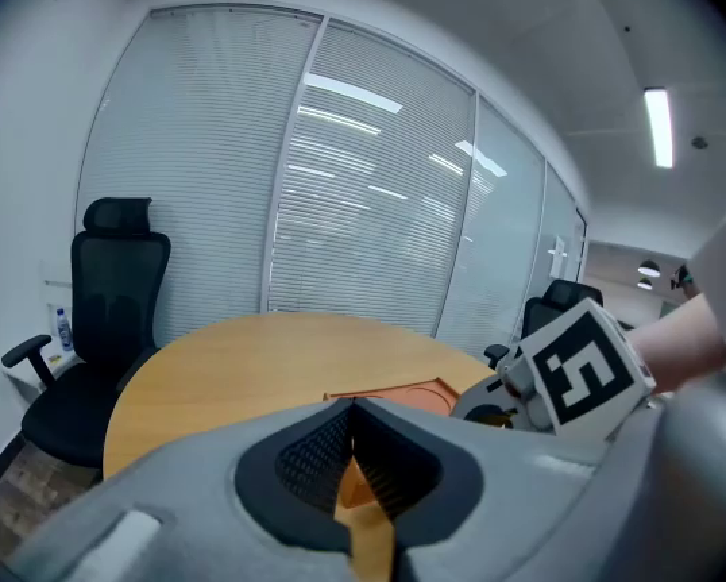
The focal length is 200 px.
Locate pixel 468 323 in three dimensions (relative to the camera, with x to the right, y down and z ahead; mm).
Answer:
(846, 254, 1513)

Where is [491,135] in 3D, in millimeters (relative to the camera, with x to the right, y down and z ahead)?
(1005, -1216, 1224)

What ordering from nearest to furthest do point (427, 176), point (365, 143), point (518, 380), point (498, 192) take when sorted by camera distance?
point (518, 380), point (365, 143), point (427, 176), point (498, 192)

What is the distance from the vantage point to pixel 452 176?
1173 millimetres

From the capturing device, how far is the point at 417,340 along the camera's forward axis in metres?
0.805

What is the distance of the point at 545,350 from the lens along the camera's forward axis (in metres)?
0.111

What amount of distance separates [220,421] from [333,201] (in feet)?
3.168

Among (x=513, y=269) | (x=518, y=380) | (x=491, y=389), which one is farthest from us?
(x=513, y=269)

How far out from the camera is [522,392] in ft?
0.389

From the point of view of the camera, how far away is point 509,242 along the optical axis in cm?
150.6

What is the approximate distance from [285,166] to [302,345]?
80.3 centimetres

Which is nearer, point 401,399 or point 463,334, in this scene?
point 401,399

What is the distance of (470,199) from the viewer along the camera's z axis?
49.46 inches

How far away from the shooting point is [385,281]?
3.804 ft

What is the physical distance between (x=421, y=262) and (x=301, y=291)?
2.389ft

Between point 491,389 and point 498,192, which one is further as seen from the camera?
point 498,192

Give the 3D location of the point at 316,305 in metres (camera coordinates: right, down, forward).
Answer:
(-0.243, 0.077, 1.044)

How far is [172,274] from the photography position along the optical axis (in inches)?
30.00

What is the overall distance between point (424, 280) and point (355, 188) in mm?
683

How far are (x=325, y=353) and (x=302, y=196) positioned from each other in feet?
2.410

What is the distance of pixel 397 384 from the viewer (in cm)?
48.3

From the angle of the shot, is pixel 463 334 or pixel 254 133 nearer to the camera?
pixel 254 133

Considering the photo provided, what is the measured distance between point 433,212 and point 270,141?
0.974 meters
